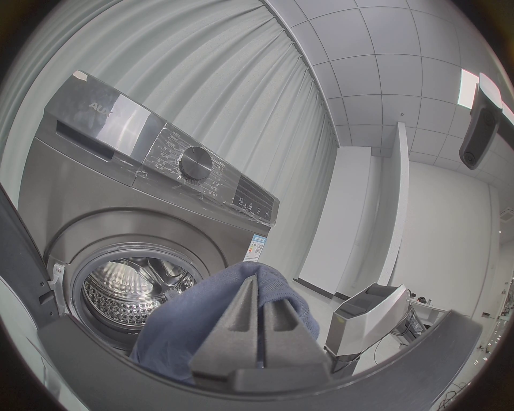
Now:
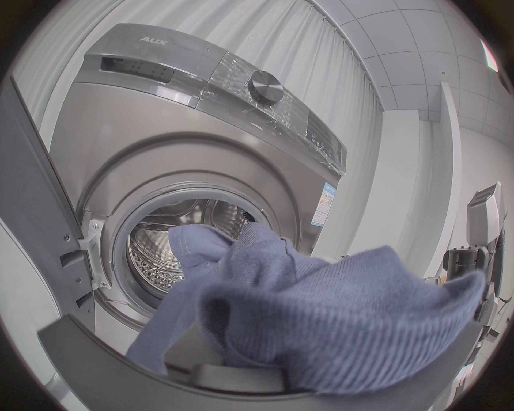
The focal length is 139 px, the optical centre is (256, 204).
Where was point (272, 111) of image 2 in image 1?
[200, 185]
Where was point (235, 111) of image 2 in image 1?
[166, 187]
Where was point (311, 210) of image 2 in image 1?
[238, 259]
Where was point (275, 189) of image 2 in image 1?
[203, 246]
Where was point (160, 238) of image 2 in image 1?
[107, 268]
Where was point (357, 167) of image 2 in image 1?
[307, 199]
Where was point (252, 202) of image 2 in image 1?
[181, 257]
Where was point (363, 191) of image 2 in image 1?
[313, 219]
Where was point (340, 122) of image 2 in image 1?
[294, 158]
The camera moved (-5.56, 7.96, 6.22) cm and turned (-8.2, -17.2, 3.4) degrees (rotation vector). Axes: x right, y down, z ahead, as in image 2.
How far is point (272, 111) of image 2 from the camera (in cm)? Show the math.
Match in image 1: (200, 185)
Lens distortion: too large to triangulate
Estimated depth ≈ 19.4 cm
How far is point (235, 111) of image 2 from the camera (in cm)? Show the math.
Match in image 1: (166, 187)
Lens distortion: too large to triangulate
Estimated depth ≈ 17.4 cm
